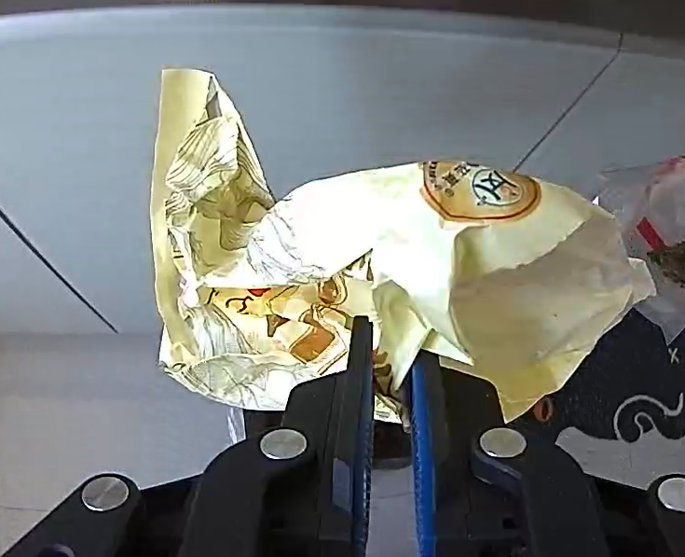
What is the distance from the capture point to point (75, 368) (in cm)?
84.7

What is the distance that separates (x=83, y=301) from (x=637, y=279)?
24.84 inches

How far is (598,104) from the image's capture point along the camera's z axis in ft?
1.02

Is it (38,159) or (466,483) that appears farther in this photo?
(38,159)

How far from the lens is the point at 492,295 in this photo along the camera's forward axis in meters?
0.11

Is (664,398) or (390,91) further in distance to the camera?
(664,398)

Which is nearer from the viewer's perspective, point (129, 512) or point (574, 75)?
point (129, 512)

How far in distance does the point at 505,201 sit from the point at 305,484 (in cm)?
6.7

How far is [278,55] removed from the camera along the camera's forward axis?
0.24 meters

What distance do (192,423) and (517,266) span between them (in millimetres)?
830

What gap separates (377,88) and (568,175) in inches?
8.41

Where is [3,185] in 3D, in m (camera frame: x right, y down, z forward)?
(-0.229, -0.053, 0.333)

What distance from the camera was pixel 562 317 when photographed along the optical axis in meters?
0.12

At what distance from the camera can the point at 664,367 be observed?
1.00 m

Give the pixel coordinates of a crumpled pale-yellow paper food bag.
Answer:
(393, 259)

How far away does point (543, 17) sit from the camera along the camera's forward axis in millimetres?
190

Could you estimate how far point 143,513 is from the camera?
0.228 feet

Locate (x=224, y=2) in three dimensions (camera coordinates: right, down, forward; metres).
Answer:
(-0.041, -0.090, 0.172)
